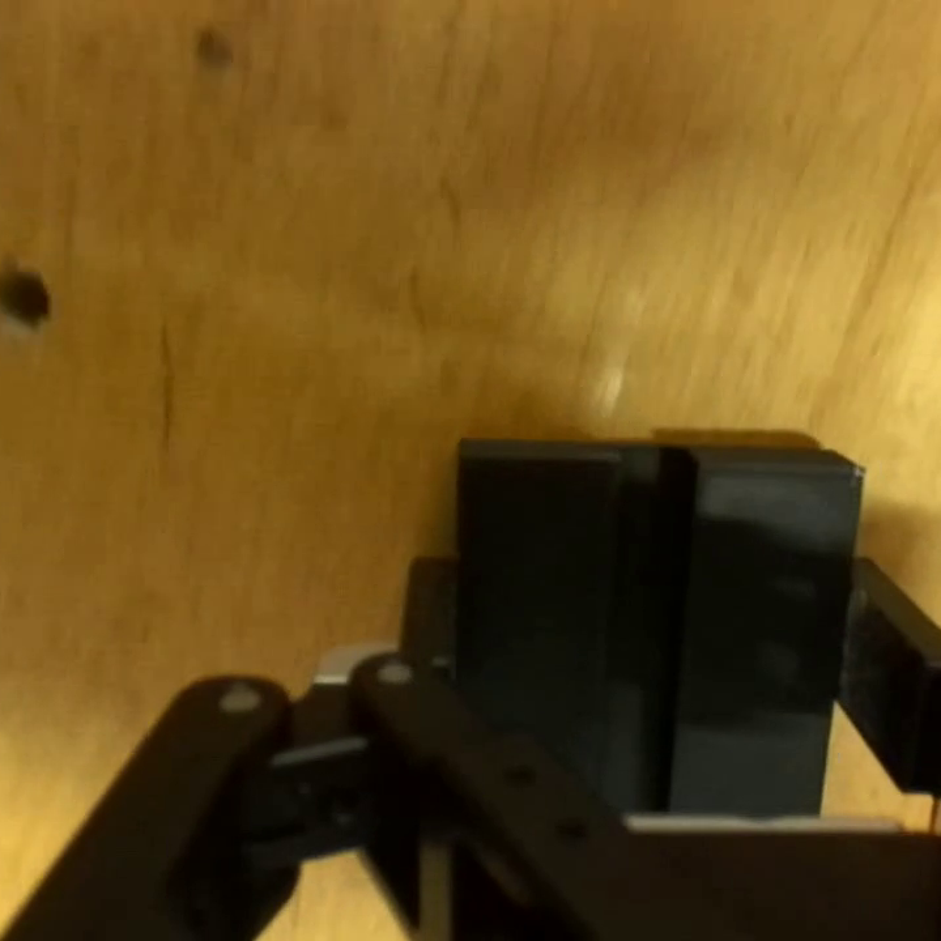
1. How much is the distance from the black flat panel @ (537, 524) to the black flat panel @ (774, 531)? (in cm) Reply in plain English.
I'd say 3.7 centimetres.
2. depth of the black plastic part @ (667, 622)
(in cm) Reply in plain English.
Maybe 15.9 centimetres.
